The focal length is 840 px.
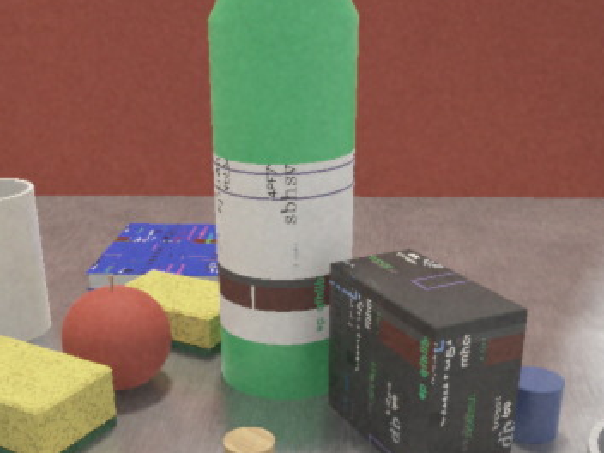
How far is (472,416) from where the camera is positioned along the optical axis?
0.444 m

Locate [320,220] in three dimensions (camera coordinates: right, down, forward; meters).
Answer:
(0.010, -0.003, 0.512)

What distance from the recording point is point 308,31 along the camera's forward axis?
0.477 metres

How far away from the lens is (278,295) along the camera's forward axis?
520 mm

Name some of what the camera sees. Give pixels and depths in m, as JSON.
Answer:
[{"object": "box", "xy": [424, 366], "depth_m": 0.429}]

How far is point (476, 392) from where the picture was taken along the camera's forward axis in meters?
0.441

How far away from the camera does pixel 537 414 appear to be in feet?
1.601

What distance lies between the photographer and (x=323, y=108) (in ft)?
1.620

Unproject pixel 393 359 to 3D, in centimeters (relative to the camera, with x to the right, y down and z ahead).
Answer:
(4.9, 7.2, 45.6)

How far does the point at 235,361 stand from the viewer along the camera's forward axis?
549 millimetres

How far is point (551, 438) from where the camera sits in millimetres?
496
